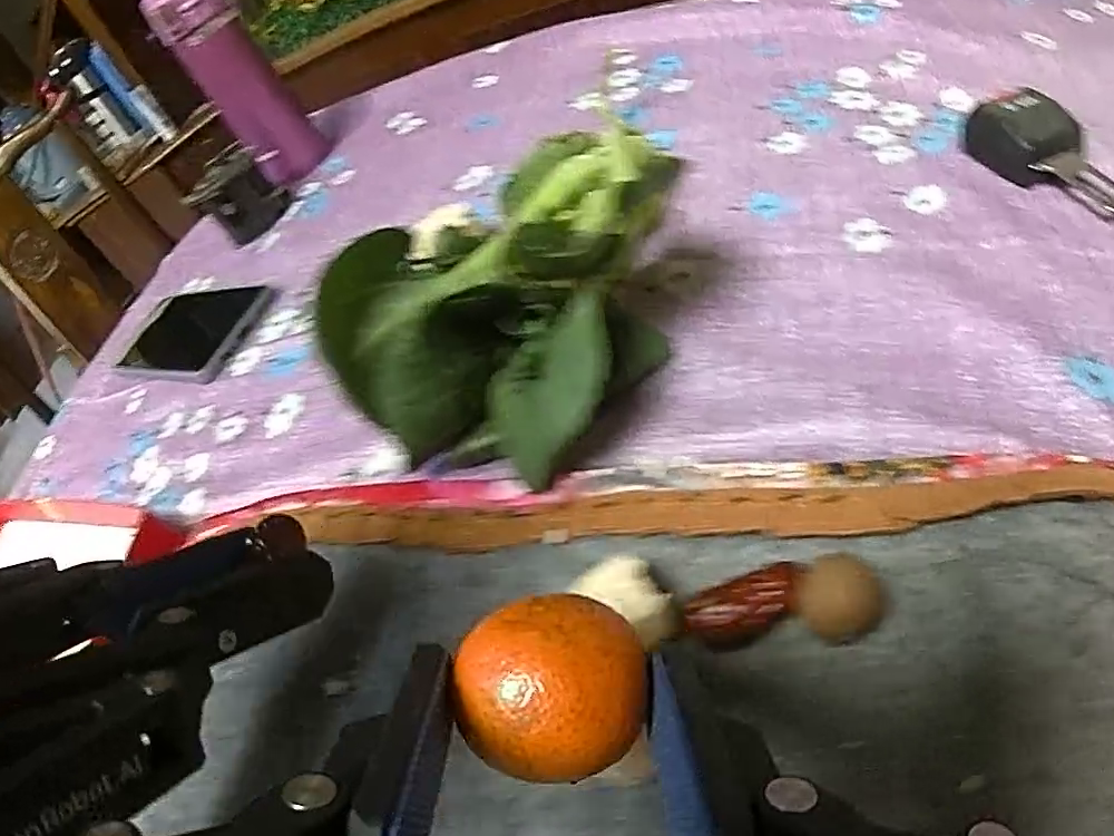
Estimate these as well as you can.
The span of the orange from edge to edge is three centimetres.
The camera is separated from the orange by eleven centimetres.
